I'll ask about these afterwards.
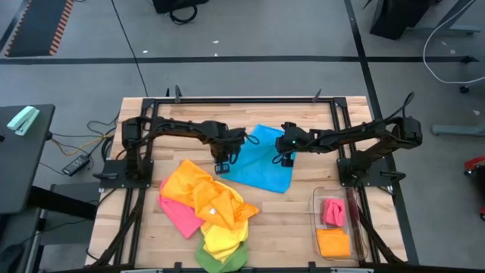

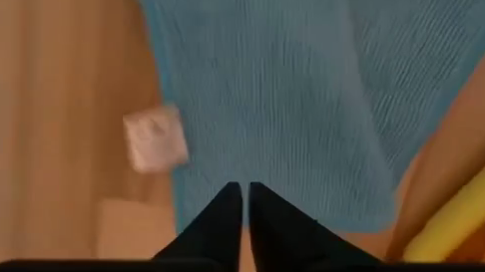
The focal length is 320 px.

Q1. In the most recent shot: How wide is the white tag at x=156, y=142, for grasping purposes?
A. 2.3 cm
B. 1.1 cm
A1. A

